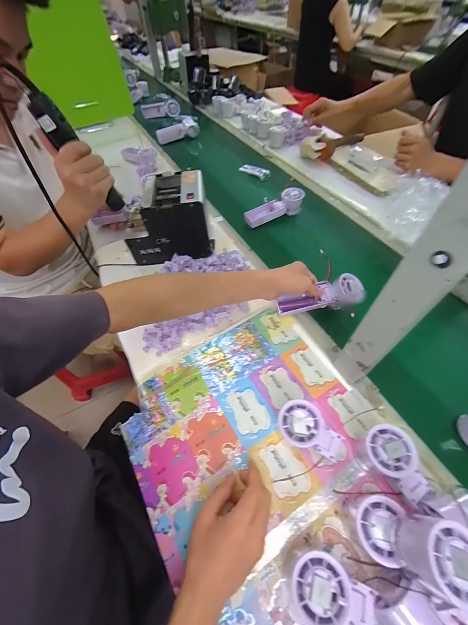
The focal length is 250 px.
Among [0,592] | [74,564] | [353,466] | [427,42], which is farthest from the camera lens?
[427,42]

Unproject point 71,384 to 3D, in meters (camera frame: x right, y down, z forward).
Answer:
(-0.675, 0.300, 1.041)

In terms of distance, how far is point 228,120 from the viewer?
3.751ft

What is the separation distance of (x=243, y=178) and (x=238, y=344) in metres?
0.69

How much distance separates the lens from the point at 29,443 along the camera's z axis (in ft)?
0.81

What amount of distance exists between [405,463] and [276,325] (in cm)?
26.4

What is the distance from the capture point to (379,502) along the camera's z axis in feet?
0.94

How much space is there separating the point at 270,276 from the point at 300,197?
1.259 ft

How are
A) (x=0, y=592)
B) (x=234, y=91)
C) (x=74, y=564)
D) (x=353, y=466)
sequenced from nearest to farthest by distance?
(x=0, y=592)
(x=74, y=564)
(x=353, y=466)
(x=234, y=91)

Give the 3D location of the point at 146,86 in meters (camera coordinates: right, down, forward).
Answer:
(-0.539, -1.383, 1.539)

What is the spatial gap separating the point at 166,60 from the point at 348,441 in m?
2.75

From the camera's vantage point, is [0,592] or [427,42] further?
[427,42]

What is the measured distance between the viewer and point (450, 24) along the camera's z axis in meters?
1.46

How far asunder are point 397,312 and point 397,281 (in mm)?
37

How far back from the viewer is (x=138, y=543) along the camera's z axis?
1.381 feet

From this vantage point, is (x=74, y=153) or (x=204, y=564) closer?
(x=204, y=564)

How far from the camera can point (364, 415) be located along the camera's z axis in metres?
0.38

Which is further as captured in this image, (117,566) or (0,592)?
(117,566)

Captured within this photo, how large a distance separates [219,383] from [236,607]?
255 millimetres

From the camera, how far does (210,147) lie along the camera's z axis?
1.10 metres

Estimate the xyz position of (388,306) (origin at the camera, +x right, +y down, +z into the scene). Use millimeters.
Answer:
(168, -7, 272)

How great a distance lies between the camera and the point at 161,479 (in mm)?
358

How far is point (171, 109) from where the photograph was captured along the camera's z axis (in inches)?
47.95
